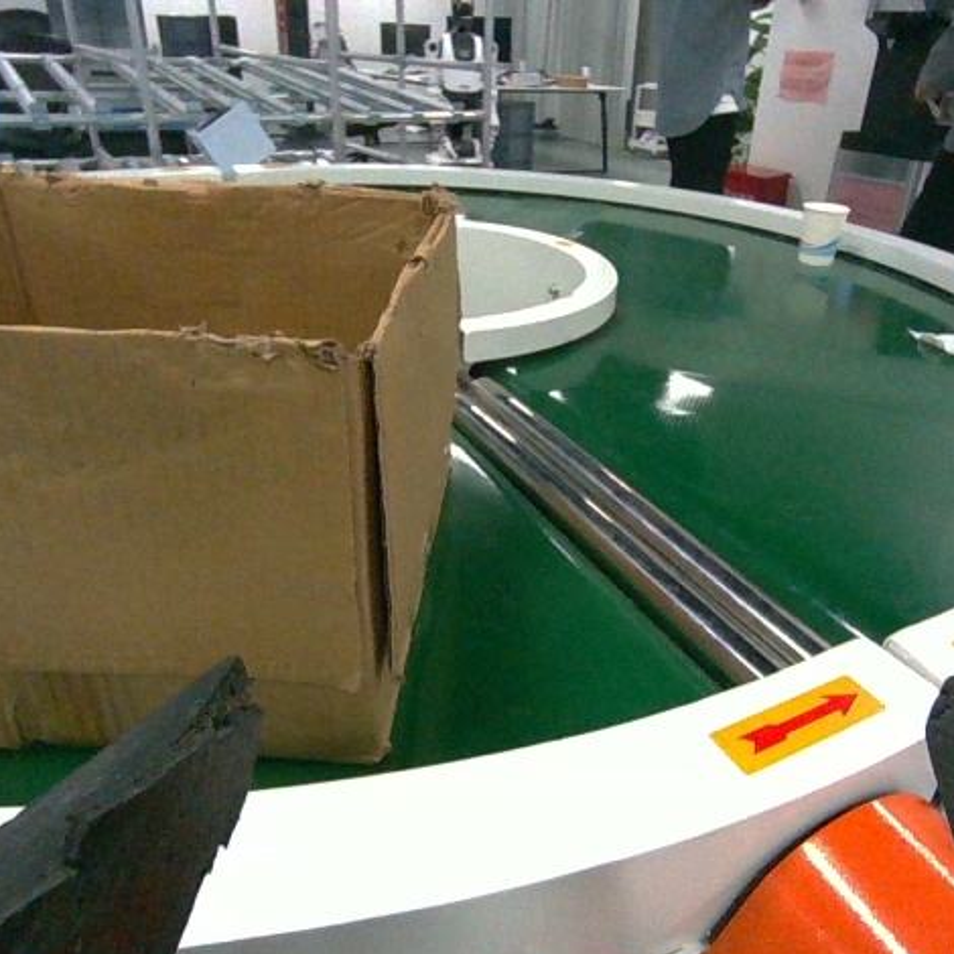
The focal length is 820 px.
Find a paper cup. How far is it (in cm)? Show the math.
Pixel: (823, 230)
Edge pixels: (821, 264), (826, 203)
Size in the image = √((826 − 821)² + (264 − 203)²) = 61 px
Physical size ≈ 8.6 cm
Depth = focal length × physical size / size in the image = 820 × 8.6 / 61 = 115.6 cm
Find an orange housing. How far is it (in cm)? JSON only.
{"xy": [869, 894], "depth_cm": 28.6}
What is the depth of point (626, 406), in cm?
77.1
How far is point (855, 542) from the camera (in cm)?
57.0
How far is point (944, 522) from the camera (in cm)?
60.5
